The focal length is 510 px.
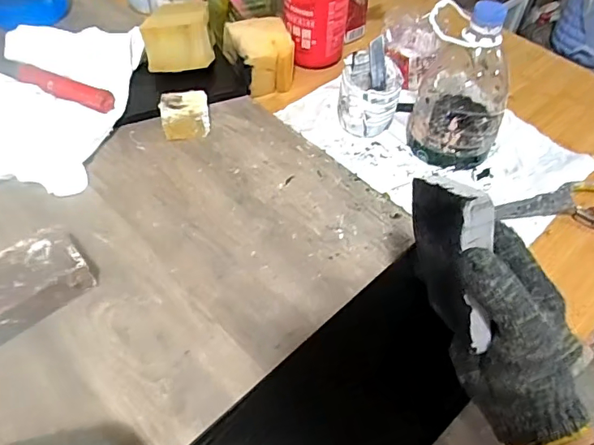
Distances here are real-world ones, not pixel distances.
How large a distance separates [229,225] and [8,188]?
0.225 metres

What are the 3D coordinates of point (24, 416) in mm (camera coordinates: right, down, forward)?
(-200, 142, 373)

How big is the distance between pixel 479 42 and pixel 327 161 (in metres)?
0.200

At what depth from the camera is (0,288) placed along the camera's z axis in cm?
40.6

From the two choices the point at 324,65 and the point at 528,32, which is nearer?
the point at 324,65

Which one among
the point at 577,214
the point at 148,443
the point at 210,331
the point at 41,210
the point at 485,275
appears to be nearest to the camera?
the point at 485,275

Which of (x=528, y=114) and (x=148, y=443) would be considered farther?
(x=528, y=114)

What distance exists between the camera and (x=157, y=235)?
19.49 inches

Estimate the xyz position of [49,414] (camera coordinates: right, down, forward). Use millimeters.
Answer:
(-183, 142, 374)

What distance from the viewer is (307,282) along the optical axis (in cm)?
46.5

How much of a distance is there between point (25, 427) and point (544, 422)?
348 mm

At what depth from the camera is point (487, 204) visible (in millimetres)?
294

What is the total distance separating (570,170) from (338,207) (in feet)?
0.956

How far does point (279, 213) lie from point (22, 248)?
0.236 m

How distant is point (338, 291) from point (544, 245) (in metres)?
0.240

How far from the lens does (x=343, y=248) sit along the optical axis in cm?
49.6

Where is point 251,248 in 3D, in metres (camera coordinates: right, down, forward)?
(-0.044, 0.025, 0.492)

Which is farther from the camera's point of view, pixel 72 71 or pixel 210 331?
pixel 72 71

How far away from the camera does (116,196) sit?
0.524m

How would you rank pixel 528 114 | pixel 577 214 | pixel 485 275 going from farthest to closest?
pixel 528 114 → pixel 577 214 → pixel 485 275

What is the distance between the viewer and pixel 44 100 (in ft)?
1.892

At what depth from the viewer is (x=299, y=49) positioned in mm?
693

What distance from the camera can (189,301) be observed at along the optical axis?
451 mm
